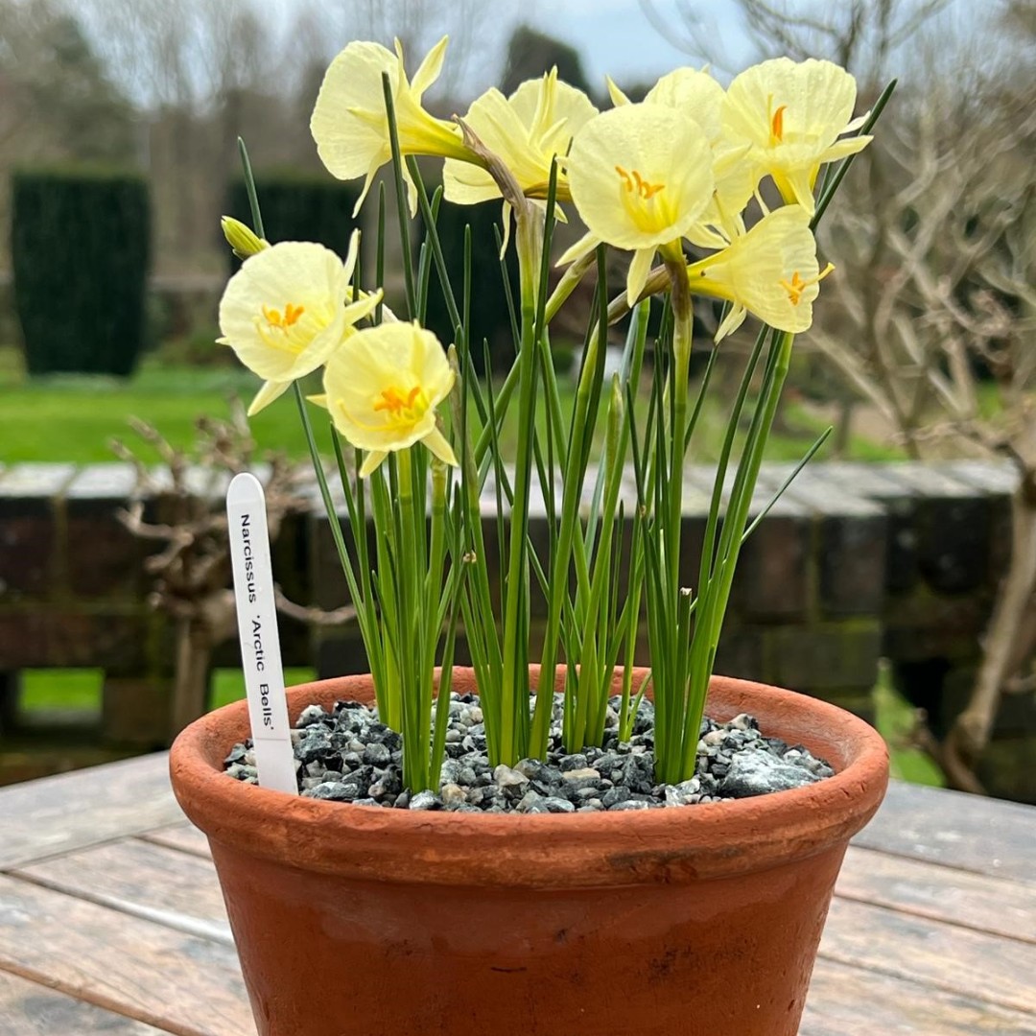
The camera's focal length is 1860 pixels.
Operator: How far does the pot rim @ (543, 832) extend at its longest? Give it in meters.
Robot: 0.184 m
Operator: The white plant marker @ (258, 634) is how far from the camera? Give it in meters.
Robot: 0.529 m
Operator: Based on this photo, what's the distance between the white plant marker @ (258, 634) and the pot rim @ (543, 832)? Give it in meters.
Robot: 0.104 m
